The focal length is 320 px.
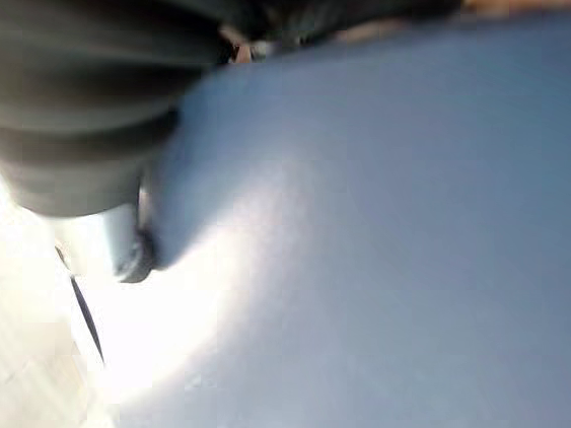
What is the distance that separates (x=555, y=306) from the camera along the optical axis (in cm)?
8.5

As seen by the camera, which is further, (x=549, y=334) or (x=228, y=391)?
(x=228, y=391)

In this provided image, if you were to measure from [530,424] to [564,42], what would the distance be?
99mm

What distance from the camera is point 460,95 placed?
8.2 cm

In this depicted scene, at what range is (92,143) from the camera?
3.51 inches

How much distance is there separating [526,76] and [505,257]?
0.143ft

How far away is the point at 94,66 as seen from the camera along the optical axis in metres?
0.076

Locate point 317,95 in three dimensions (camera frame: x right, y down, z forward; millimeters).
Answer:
(9, -34, 95)

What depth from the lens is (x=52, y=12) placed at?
6.3 cm

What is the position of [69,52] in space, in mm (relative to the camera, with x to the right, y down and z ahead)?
(-48, -36, 70)

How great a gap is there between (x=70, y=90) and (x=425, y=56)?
0.284 feet

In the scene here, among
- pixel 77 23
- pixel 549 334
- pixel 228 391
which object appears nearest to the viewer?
pixel 77 23

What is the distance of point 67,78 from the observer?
0.245 feet

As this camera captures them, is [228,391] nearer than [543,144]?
No

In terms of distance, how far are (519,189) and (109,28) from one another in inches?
4.03

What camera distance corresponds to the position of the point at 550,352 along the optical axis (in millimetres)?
87

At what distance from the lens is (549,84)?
7.5 cm

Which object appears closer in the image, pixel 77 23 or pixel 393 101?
pixel 77 23

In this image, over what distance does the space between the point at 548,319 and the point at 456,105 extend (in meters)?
0.060

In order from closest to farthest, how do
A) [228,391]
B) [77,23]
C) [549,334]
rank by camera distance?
1. [77,23]
2. [549,334]
3. [228,391]

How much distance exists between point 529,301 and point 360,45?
0.264 feet

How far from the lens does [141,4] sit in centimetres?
7.2

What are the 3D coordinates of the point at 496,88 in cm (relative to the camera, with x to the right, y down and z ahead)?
(4.9, -2.9, 7.9)
